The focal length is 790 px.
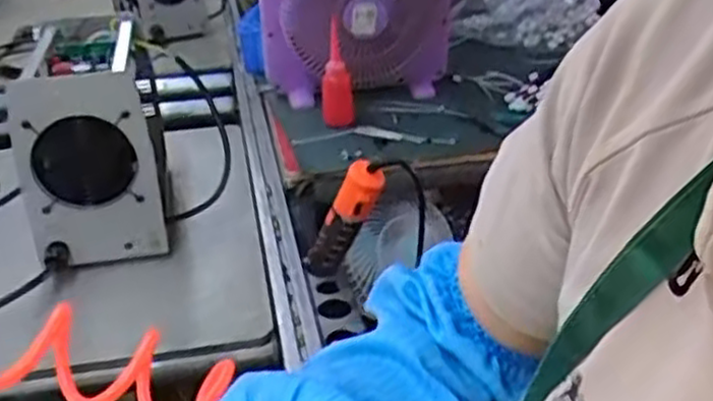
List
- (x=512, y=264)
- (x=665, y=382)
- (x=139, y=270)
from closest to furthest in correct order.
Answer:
(x=665, y=382) < (x=512, y=264) < (x=139, y=270)

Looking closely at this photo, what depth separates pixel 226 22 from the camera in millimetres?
1881

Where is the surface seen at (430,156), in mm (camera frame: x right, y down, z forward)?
(107, -64, 1130)

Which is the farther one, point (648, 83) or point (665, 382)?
point (648, 83)

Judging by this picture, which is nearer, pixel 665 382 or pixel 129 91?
pixel 665 382

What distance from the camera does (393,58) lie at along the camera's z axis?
4.078ft

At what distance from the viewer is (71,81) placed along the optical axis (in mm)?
840

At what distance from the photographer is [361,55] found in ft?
3.896

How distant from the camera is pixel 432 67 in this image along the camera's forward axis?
1.320m

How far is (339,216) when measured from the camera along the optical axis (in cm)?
89.3

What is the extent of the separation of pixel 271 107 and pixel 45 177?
486 mm

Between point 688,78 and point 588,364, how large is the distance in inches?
3.84

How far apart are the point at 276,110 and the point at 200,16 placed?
58.0cm

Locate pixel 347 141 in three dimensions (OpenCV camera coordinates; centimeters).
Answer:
(-1.3, -8.6, 115.0)

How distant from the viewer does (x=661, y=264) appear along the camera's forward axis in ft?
0.786

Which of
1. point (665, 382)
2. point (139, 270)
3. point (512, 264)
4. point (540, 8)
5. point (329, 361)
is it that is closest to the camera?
point (665, 382)

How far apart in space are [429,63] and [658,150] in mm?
1080

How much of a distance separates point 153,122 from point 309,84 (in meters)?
0.261

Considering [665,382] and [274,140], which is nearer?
[665,382]

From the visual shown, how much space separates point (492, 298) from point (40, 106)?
0.645 metres

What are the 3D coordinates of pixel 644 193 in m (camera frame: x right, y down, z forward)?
(0.094, -0.002, 0.259)

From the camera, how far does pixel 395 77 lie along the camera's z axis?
126.9 cm

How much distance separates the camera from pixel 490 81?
1.364 m
